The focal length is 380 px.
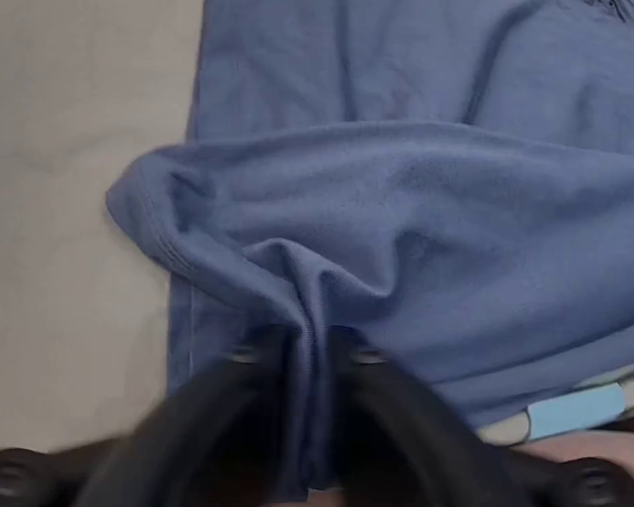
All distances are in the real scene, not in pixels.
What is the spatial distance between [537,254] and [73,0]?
0.316 metres

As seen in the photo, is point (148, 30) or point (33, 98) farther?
point (148, 30)

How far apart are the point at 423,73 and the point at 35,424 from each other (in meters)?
0.245

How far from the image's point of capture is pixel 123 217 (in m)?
0.134

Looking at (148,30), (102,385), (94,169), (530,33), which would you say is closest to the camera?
(102,385)

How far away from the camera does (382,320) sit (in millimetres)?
137

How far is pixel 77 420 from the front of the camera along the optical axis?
0.108 meters

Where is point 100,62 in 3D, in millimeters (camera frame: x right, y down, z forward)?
(-118, -97, 166)

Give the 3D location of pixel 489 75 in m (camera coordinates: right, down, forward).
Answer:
(0.110, -0.106, 0.206)

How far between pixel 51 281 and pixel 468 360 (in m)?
0.159

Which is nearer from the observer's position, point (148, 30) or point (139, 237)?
point (139, 237)

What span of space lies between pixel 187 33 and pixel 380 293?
6.88 inches

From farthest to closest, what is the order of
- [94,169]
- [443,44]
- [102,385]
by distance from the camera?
[443,44] > [94,169] > [102,385]

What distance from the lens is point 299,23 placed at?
199 mm

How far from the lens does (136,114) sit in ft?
0.515

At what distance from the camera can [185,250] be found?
0.404 feet

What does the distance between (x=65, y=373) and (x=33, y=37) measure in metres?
0.200

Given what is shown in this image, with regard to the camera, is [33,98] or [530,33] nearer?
[33,98]

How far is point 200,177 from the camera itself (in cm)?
14.2

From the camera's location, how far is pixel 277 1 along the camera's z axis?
0.678ft

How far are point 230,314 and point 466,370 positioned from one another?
90mm

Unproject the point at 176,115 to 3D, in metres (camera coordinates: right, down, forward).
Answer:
(-0.065, -0.061, 0.160)

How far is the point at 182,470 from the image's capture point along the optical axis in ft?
0.187
